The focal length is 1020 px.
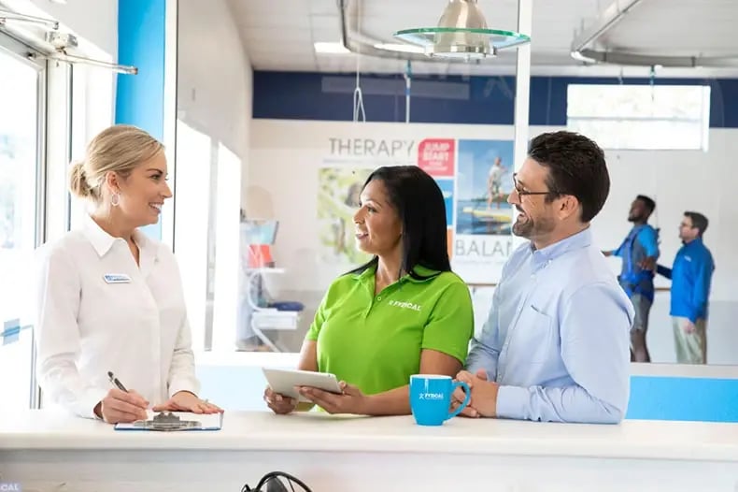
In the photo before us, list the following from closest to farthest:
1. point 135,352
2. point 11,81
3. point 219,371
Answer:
point 135,352, point 11,81, point 219,371

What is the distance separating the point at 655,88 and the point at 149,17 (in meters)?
2.49

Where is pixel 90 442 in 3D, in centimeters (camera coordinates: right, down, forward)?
(-54, 38, 196)

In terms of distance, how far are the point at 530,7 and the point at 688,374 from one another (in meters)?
1.95

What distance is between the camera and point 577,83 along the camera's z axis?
5023 mm

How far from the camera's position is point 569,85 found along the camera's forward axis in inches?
197

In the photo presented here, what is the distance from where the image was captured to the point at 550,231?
2.37m

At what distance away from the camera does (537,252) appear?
2398mm

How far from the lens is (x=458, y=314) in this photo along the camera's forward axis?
2.47 m

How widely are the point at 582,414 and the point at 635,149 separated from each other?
309 centimetres

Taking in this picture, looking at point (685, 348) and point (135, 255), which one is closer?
point (135, 255)

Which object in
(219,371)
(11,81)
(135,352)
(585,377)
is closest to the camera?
(585,377)

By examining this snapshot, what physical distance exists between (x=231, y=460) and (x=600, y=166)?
3.52 feet

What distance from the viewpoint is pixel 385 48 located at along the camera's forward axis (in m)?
4.86

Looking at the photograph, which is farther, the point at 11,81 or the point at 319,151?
the point at 319,151

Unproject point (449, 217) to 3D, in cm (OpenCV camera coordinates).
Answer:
(40, -14, 502)

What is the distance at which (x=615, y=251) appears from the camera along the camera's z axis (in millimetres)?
5059

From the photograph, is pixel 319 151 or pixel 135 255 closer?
pixel 135 255

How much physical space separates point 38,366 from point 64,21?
1758 millimetres

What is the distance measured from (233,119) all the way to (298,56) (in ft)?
1.46

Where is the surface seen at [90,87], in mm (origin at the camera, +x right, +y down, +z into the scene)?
(-1250, -710, 4555)

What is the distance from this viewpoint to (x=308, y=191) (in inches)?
197

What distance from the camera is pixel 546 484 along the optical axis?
2002 mm
